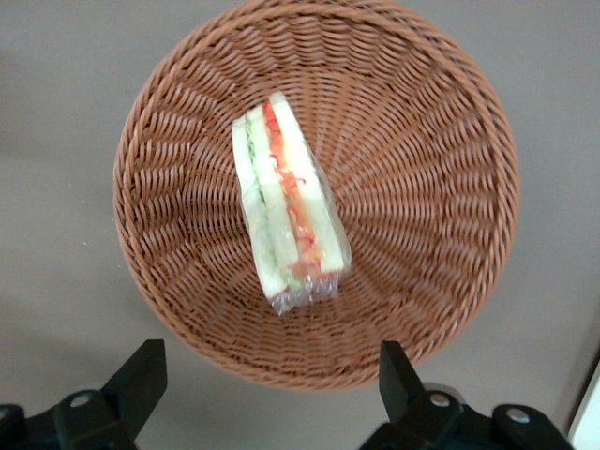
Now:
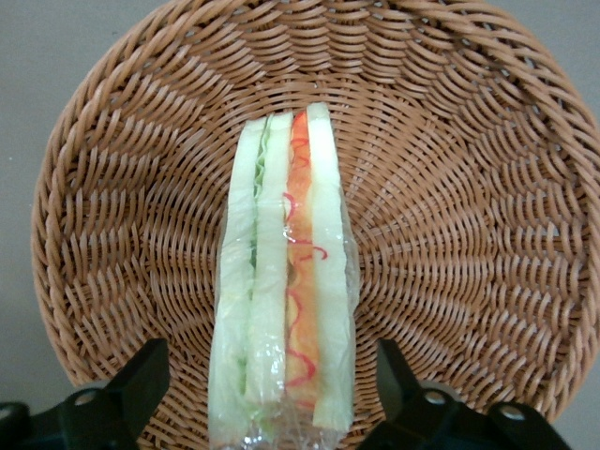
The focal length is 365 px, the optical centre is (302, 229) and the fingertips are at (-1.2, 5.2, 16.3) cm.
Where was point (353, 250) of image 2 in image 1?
[322, 175]
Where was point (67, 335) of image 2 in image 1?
[161, 299]
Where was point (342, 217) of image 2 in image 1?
[310, 157]
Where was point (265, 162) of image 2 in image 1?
[253, 141]
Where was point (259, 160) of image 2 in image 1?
[248, 142]
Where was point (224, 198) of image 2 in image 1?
[234, 178]
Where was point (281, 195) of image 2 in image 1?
[268, 156]
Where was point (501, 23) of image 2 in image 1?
[409, 17]
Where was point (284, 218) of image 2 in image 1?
[274, 169]
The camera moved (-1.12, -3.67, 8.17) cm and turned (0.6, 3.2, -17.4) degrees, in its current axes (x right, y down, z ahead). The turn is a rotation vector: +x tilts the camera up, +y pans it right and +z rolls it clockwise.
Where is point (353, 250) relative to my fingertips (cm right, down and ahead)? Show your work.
Same point in image 1: (322, 175)
Lens distortion: small
With the camera's turn undone = (322, 175) rotated by (-0.6, -3.2, 17.4) degrees = (316, 184)
Parallax in y = 184 − 250 = -66 px
Pixels from centre = 184 − 229 = -45 px
Depth = (focal length × move down − pixels from centre × move ahead) ÷ parallax = (365 × (-3.67) − (-45) × 8.17) ÷ (-66) = (-1339.55 − (-367.65)) ÷ (-66) = -971.9 ÷ (-66) = 14.7 cm
Right of the camera = (x − centre x) × depth ÷ focal length = (353 − 302) × 14.7 ÷ 365 = 2.1 cm
Down from the camera = (y − centre y) × depth ÷ focal length = (250 − 229) × 14.7 ÷ 365 = 0.8 cm
Offset = (right, down, depth) − fingertips = (2.1, 0.8, 14.7) − (-1.2, 5.2, 16.3) = (3.3, -4.4, -1.6) cm
Is that point where the fingertips would close? no
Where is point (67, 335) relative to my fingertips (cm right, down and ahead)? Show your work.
Same point in image 1: (161, 299)
Lens distortion: small
With the camera's turn undone = (161, 299) rotated by (-0.6, -3.2, 17.4) degrees = (121, 255)
Parallax in y = 255 − 335 = -80 px
Pixels from centre = 255 − 229 = 26 px
Depth = (focal length × move down − pixels from centre × move ahead) ÷ parallax = (365 × (-3.67) − 26 × 8.17) ÷ (-80) = (-1339.55 − 212.42) ÷ (-80) = -1551.97 ÷ (-80) = 19.4 cm
Right of the camera = (x − centre x) × depth ÷ focal length = (67 − 302) × 19.4 ÷ 365 = -12.5 cm
Down from the camera = (y − centre y) × depth ÷ focal length = (335 − 229) × 19.4 ÷ 365 = 5.6 cm
Offset = (right, down, depth) − fingertips = (-12.5, 5.6, 19.4) − (-1.2, 5.2, 16.3) = (-11.3, 0.4, 3.1) cm
Is that point where the fingertips would close? no
